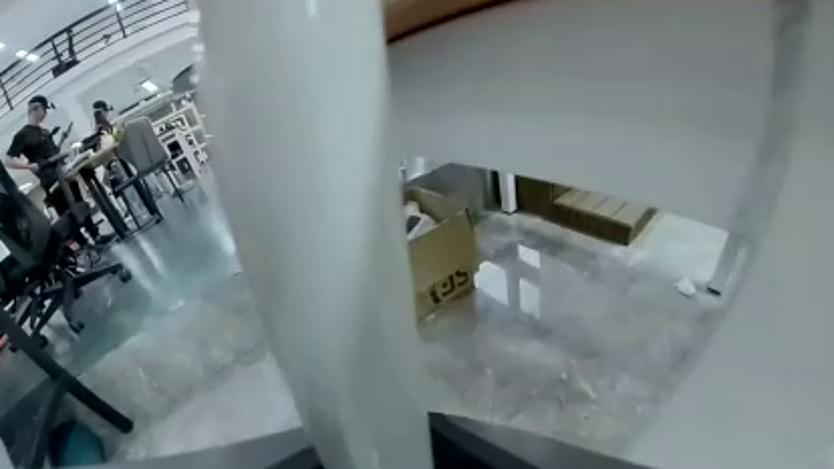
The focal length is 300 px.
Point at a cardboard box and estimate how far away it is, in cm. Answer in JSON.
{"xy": [444, 256], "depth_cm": 88.8}
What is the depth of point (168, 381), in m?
0.884
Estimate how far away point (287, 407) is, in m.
0.843
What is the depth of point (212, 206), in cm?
184.9
